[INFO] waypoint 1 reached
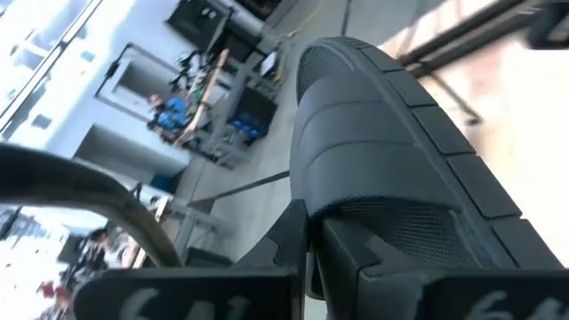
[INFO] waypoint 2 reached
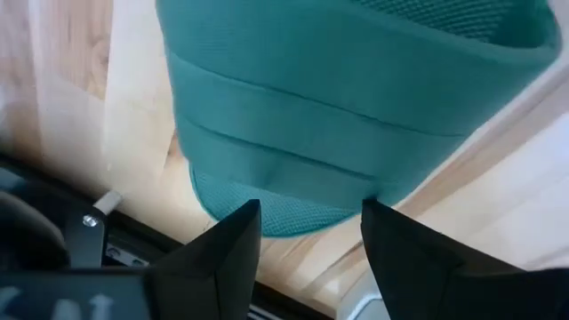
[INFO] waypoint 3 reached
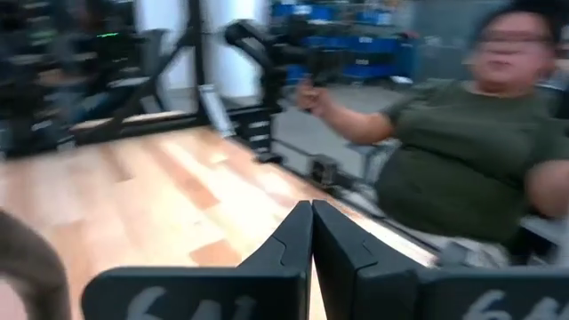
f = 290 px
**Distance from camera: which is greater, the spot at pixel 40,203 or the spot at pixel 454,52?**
the spot at pixel 454,52

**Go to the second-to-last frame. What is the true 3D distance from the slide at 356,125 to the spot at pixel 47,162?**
24 cm

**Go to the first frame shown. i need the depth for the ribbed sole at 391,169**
10 cm

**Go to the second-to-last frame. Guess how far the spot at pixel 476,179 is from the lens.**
15 cm

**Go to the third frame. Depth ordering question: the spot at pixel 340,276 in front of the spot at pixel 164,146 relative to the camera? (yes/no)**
yes

